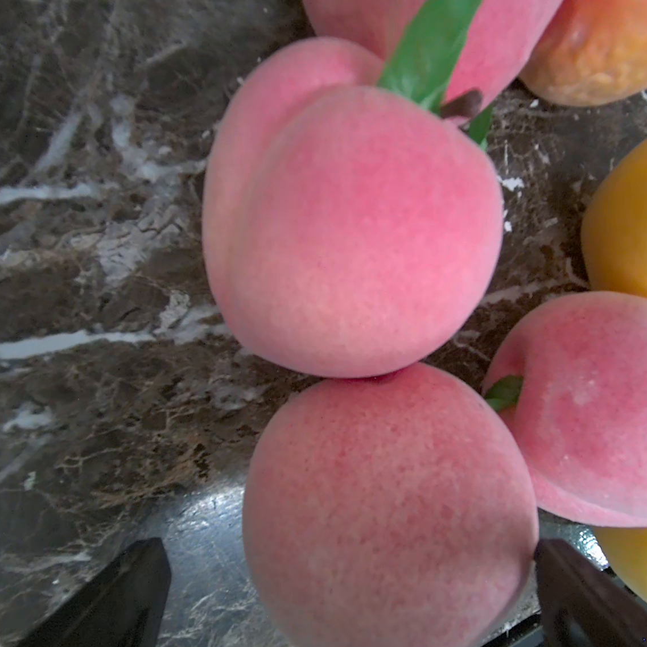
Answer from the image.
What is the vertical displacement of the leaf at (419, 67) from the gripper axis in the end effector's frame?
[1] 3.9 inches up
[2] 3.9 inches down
1
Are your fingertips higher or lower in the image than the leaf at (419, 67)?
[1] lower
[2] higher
1
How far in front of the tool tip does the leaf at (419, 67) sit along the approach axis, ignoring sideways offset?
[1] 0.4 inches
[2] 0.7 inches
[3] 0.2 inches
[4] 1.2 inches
4
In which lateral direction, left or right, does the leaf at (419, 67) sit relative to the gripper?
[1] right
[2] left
1
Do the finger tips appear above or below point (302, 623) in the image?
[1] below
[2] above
2
